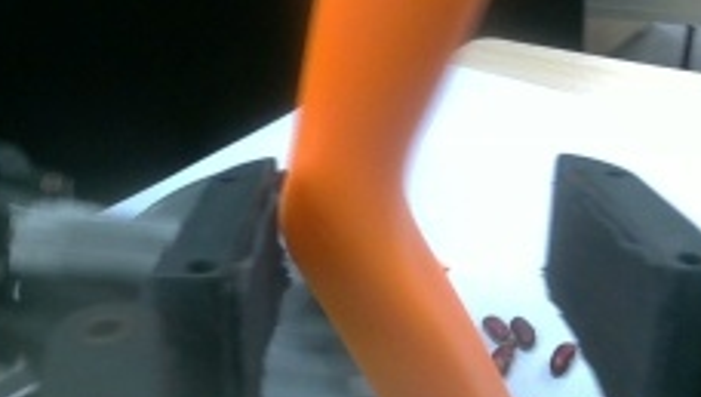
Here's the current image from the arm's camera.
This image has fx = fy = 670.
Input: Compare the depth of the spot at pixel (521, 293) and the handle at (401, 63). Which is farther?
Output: The spot at pixel (521, 293).
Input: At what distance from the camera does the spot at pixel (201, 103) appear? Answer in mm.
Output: 857 mm.
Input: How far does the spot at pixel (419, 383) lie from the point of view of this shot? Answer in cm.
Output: 9.1 cm.
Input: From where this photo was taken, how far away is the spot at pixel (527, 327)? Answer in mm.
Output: 299 mm.
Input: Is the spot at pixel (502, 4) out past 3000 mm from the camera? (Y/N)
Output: N.
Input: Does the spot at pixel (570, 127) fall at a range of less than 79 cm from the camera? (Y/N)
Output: Y.
